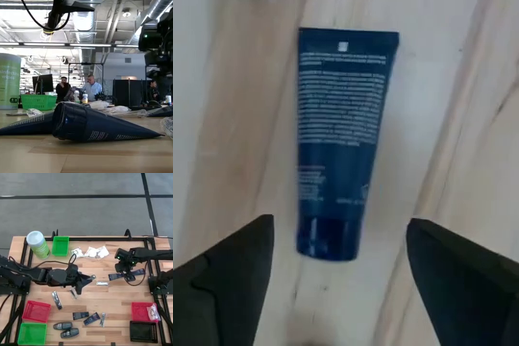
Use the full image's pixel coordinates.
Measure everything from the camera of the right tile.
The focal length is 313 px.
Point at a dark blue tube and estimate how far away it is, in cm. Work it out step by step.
Pixel: (334, 142)
Edges: (337, 261), (348, 29)
Size in the image = sqrt((348 - 337)^2 + (261 - 29)^2) = 232 px
True size: about 10.2 cm
Distance from the camera = focal length * true size / size in the image = 313 * 10.2 / 232 = 13.8 cm
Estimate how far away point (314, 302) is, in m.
0.16
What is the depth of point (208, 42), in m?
0.15
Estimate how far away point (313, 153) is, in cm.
13.2
